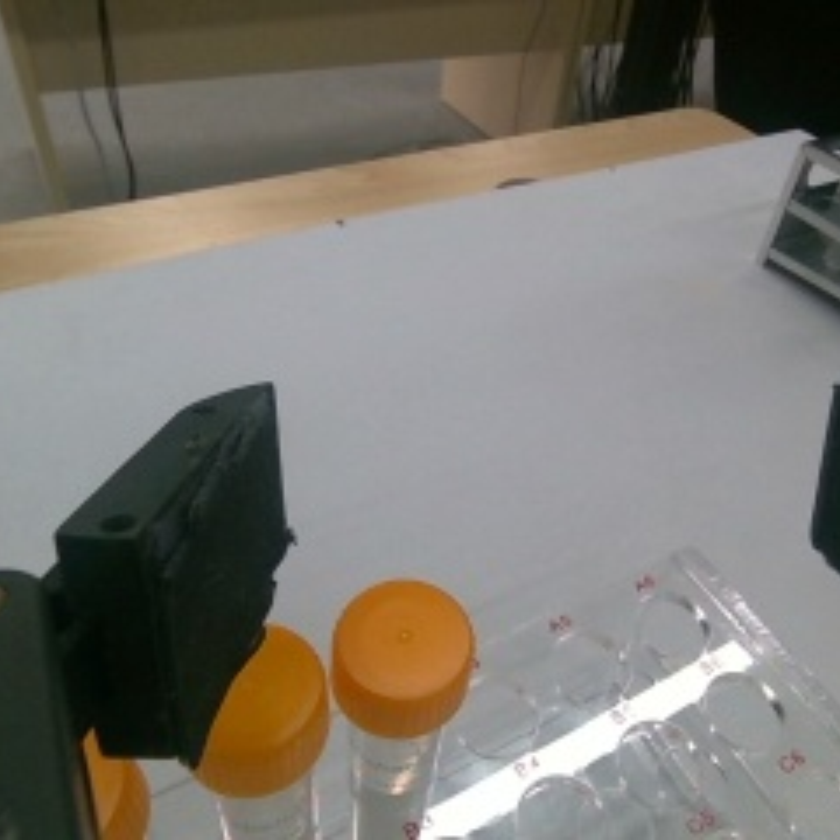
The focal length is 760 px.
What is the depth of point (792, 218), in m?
0.42
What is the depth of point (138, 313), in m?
0.35
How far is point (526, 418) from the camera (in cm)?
32.7
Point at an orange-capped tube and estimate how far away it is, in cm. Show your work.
Location: (404, 635)
Endpoints: (341, 710), (456, 710)
Apparent size = 456 − 341 = 115 px
Actual size ≈ 1.7 cm
Distance = focal length × actual size ÷ apparent size = 760 × 1.7 ÷ 115 = 11.2 cm
